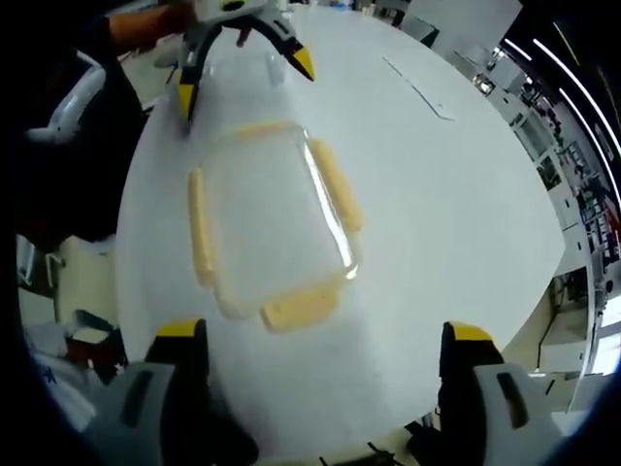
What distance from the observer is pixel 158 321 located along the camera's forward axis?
0.14 m

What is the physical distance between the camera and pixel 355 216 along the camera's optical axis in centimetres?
20.0

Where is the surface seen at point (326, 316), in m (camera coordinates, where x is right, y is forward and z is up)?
(0.005, 0.173, -0.072)

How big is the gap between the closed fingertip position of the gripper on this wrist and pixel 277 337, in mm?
68

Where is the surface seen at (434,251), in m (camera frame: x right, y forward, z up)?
(0.132, 0.214, -0.019)

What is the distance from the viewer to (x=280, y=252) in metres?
0.18

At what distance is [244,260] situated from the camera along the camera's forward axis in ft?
0.58

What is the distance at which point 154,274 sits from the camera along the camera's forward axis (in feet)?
0.51

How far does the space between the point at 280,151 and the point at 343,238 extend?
0.12 metres

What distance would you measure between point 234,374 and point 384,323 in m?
0.15

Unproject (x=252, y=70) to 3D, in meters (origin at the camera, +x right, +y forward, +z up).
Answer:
(-0.136, 0.290, 0.329)

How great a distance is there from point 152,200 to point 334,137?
0.24 m

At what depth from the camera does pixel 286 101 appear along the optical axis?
26.1 centimetres

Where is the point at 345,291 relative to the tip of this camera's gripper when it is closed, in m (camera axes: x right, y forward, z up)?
(0.011, 0.056, 0.003)

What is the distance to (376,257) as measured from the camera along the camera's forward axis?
0.20 meters

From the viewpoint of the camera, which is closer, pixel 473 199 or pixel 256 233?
pixel 256 233

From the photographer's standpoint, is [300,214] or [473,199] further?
[473,199]

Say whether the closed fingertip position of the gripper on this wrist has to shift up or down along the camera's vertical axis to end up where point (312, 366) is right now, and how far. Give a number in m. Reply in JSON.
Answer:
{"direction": "down", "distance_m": 0.062}

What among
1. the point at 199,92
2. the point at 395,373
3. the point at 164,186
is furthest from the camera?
the point at 199,92

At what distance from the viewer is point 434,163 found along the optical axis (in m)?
0.27

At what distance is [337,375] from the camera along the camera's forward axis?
156mm

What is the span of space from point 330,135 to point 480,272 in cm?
28.0

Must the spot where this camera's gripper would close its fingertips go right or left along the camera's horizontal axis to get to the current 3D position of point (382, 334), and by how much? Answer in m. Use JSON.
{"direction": "right", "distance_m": 0.048}

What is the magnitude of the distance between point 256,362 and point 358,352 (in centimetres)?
9.4

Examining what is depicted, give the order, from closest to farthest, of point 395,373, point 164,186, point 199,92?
point 395,373 → point 164,186 → point 199,92

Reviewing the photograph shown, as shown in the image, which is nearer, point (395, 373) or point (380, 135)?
point (395, 373)

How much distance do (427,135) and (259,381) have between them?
1.363 feet
